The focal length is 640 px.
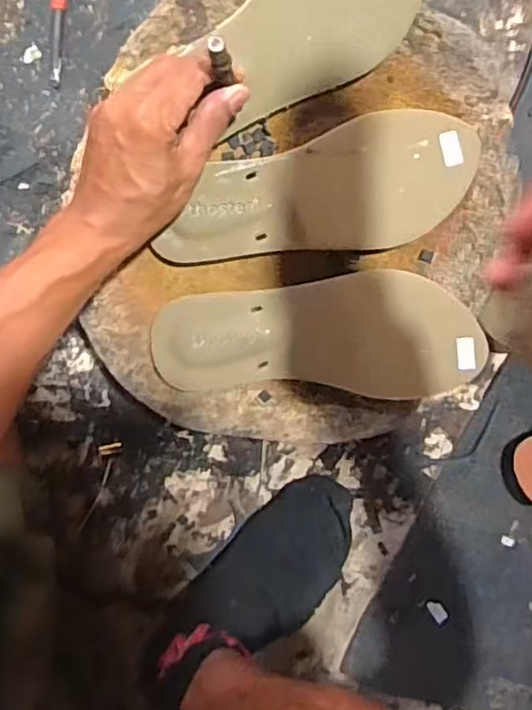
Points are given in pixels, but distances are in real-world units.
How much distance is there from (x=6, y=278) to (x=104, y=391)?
0.684 feet

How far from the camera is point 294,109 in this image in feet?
1.507

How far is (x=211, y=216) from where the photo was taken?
45.5 cm

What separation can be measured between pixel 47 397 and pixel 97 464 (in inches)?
2.93

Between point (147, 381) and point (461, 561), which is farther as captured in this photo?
point (461, 561)

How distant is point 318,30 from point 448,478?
40.8cm

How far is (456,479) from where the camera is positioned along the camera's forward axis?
1.989ft

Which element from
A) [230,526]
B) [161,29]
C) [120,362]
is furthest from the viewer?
[230,526]

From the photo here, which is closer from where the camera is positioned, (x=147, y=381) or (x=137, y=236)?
(x=137, y=236)

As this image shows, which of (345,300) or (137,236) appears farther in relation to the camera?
(345,300)

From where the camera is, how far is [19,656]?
0.451 m

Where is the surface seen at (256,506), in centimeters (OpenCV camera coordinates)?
(-0.8, 13.8, 60.7)

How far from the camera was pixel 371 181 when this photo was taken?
46.1cm

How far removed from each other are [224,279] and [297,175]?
9.8 cm

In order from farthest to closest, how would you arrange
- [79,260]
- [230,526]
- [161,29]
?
[230,526], [161,29], [79,260]

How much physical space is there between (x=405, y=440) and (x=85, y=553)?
0.997 ft

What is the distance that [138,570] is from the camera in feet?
1.962

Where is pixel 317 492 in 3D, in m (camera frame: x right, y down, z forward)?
(0.047, 0.123, 0.591)

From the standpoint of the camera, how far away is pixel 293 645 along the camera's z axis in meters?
0.645

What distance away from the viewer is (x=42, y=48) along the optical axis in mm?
497

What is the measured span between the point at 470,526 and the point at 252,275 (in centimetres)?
32.5

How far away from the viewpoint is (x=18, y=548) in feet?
1.526

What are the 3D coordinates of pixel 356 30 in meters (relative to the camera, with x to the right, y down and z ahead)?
(0.065, -0.231, 0.434)
